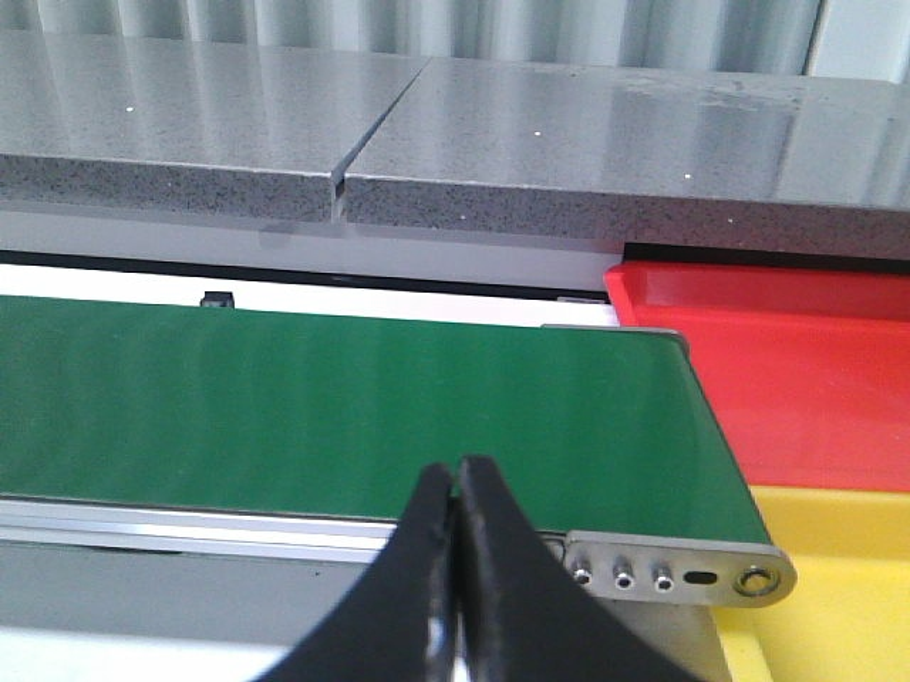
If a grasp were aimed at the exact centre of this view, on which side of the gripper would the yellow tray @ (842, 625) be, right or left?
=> right
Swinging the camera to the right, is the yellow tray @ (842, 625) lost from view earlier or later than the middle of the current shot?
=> later
